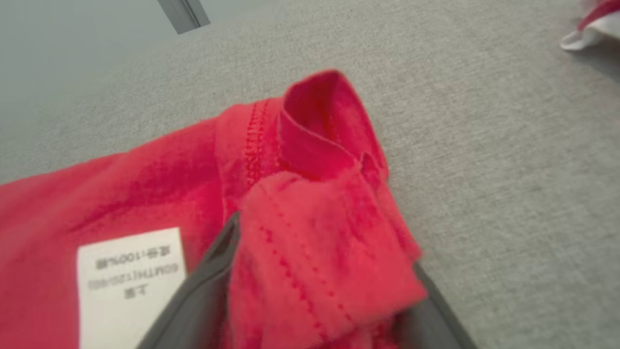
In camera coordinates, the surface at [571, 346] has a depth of 6.6 centimetres.
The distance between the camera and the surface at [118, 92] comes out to 20.0 centimetres.
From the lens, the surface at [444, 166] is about 10.2 centimetres away.
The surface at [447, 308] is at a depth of 6.9 centimetres.
